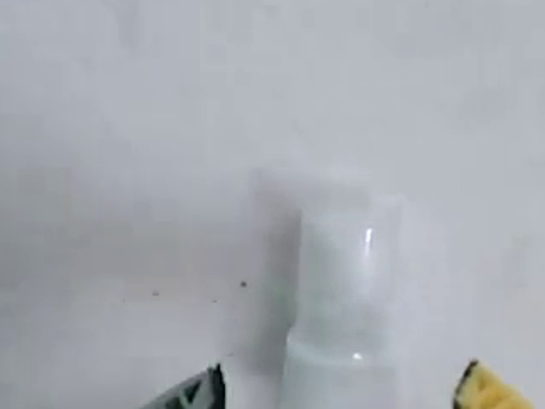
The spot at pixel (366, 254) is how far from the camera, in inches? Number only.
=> 6.0
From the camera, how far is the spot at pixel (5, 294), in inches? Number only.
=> 6.2
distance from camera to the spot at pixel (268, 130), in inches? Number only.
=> 5.8
